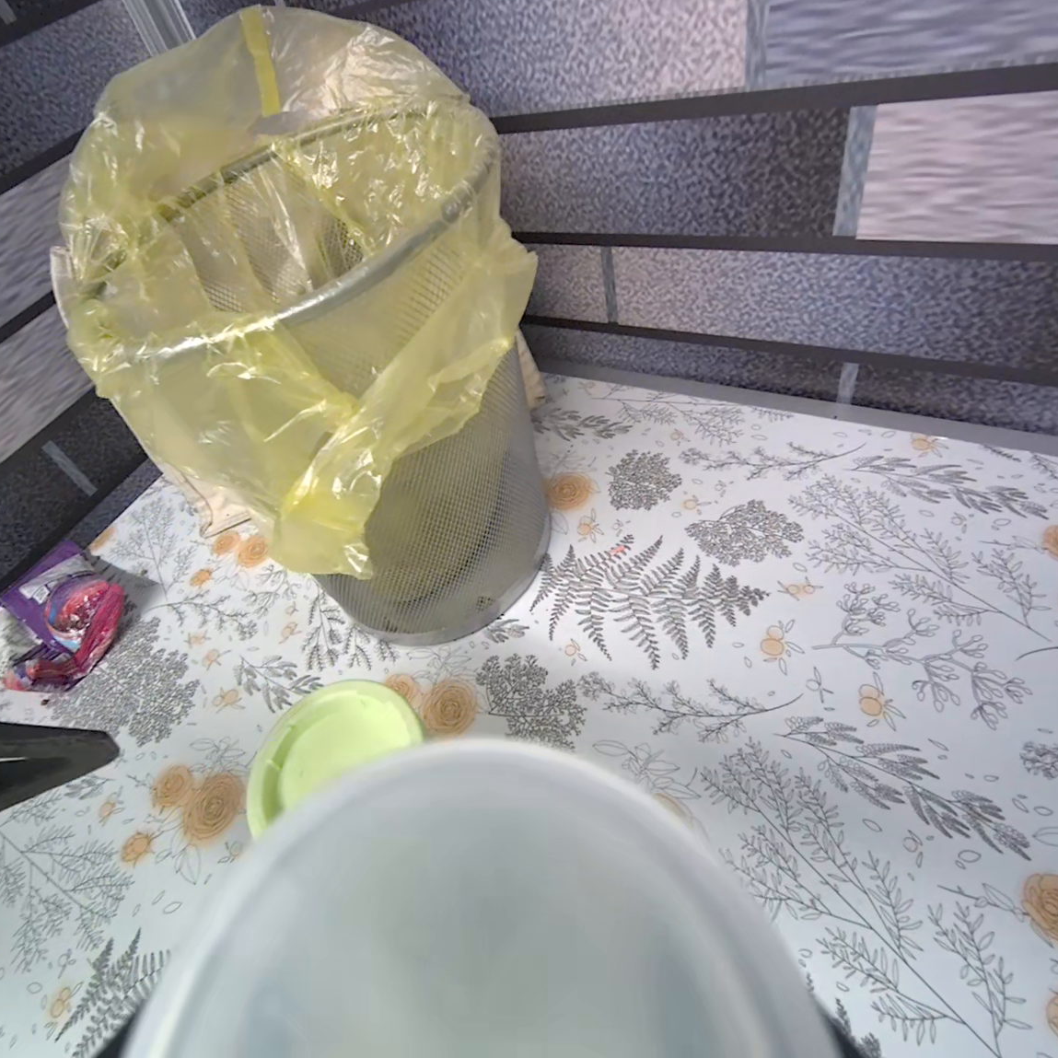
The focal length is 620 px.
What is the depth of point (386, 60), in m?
0.383
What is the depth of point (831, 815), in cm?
32.4
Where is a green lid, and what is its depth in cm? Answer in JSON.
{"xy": [352, 722], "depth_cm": 27.7}
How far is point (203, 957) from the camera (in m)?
0.068
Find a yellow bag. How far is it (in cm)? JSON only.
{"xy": [296, 273], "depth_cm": 44.5}
